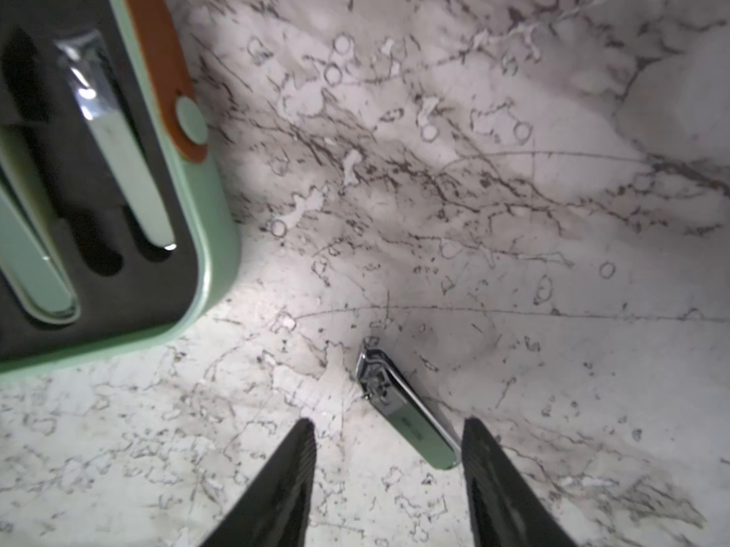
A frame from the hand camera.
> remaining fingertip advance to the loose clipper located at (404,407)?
0.6 inches
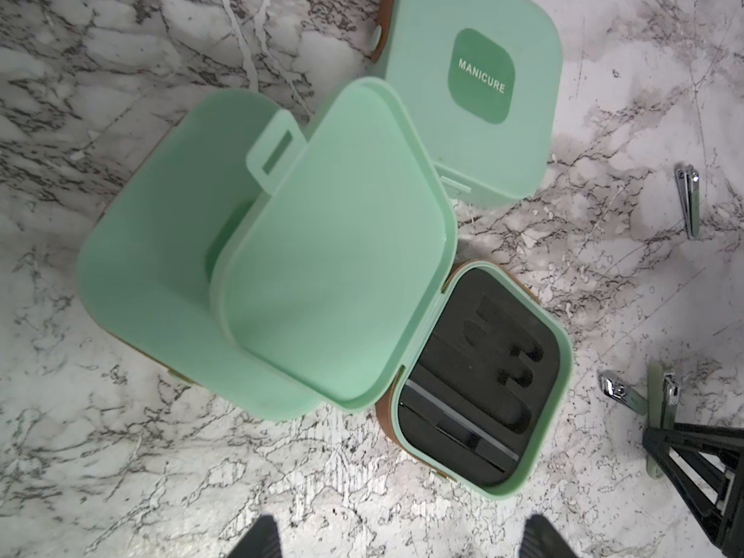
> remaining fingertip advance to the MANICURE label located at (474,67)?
6.9 inches
